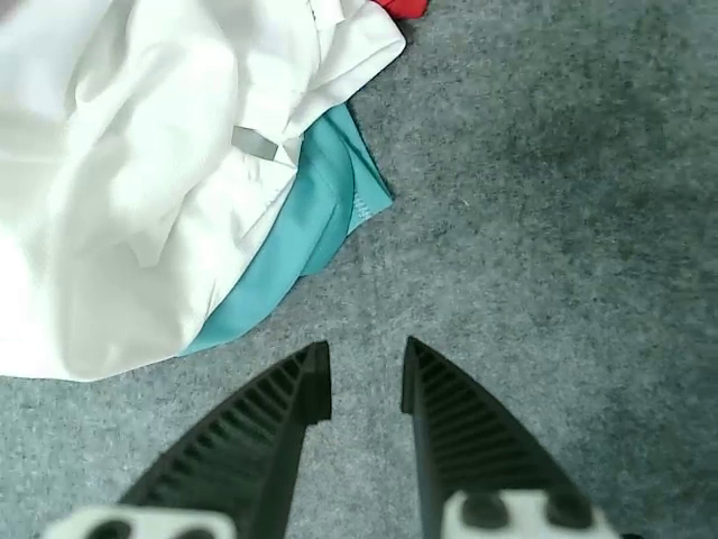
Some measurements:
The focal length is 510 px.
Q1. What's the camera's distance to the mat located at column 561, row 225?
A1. About 9.4 in from the camera.

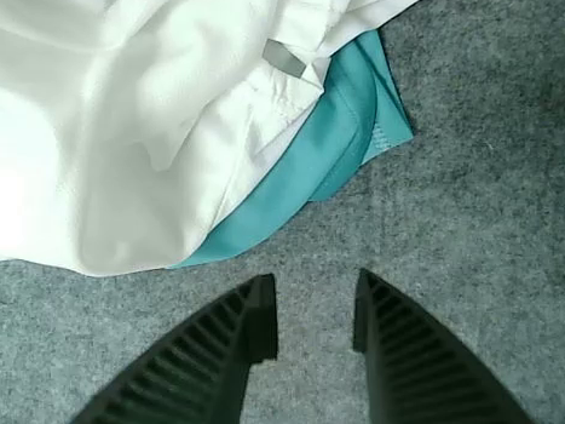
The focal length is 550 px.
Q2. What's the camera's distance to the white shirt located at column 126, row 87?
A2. About 8.2 in from the camera.

